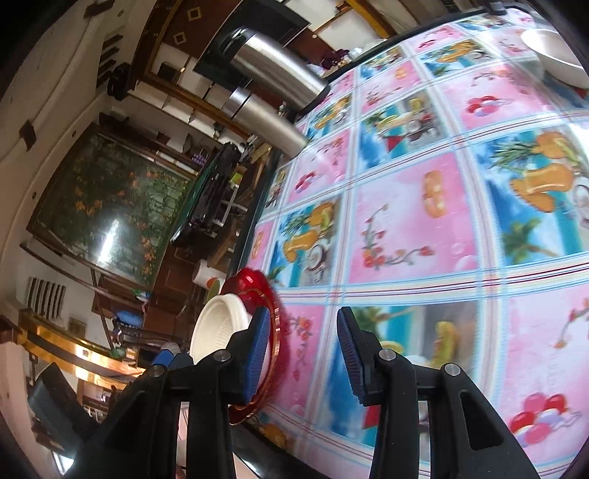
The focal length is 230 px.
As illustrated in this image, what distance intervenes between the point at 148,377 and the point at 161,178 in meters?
3.530

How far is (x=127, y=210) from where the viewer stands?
235.1 centimetres

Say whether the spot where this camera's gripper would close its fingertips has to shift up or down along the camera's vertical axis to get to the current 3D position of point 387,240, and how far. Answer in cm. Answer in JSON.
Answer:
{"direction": "up", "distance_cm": 4.8}

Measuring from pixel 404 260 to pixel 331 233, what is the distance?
106 mm

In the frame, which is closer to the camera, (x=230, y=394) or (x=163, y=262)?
(x=230, y=394)

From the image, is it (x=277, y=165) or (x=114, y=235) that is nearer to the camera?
(x=277, y=165)

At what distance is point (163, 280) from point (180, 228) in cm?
114.4

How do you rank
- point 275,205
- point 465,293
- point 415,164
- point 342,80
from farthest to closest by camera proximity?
point 342,80 → point 275,205 → point 415,164 → point 465,293

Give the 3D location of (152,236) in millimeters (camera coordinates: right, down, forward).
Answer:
(-1987, -221, 2571)

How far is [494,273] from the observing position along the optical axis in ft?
0.378

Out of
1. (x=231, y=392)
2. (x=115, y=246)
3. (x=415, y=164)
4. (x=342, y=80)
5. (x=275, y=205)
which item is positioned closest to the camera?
(x=231, y=392)

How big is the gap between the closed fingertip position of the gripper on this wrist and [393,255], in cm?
10.7

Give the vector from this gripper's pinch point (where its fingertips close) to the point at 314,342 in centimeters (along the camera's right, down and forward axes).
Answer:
(1.3, 5.4, 8.8)

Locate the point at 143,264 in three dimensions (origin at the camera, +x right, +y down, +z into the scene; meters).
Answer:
(-2.039, 0.149, 2.418)

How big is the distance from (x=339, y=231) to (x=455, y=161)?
0.151m

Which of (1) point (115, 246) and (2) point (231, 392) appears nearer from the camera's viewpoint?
(2) point (231, 392)

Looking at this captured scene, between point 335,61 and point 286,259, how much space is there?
2.217 meters

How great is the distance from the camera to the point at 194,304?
171.1 cm

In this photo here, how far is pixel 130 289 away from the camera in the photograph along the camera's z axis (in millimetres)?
2224

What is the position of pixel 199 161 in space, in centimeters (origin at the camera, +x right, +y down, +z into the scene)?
(-156.3, -140.7, 304.8)

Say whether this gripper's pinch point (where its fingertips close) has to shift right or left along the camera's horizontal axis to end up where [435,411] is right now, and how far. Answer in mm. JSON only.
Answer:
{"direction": "right", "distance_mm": 46}

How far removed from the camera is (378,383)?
0.067 m

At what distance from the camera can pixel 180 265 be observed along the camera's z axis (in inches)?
104.31

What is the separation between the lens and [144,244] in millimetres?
2469

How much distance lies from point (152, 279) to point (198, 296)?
0.701m

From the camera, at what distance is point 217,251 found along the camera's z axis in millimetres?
1576

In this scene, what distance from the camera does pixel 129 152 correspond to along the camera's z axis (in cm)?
239.9
